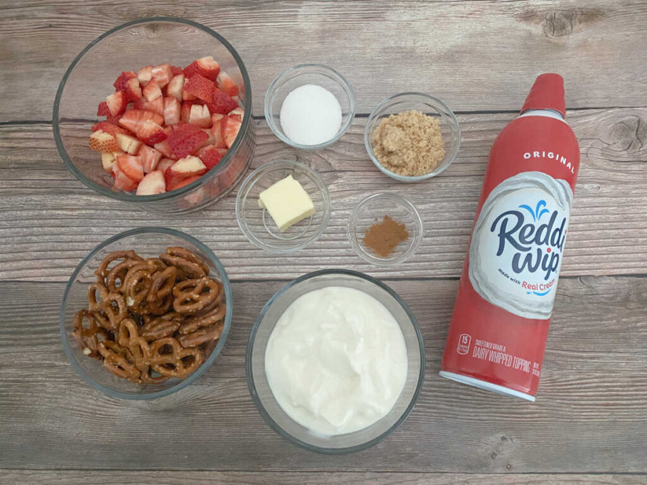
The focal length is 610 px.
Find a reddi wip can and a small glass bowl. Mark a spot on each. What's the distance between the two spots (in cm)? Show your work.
Reddi wip can: at (515, 249), depth ≈ 41.6 cm
Small glass bowl: at (266, 391), depth ≈ 42.8 cm
Gap across the image ≈ 19.9 cm
Depth gap = 42.8 − 41.6 = 1.2 cm
Total distance = √(gap across the image² + depth gap²) = √(19.9² + 1.2²) = 19.9 cm
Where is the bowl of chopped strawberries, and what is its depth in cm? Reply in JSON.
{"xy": [156, 116], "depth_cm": 46.5}
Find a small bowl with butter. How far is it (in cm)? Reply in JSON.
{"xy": [283, 206], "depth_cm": 47.0}
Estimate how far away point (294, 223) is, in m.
0.484
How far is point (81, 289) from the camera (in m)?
0.449
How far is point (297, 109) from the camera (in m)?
0.490
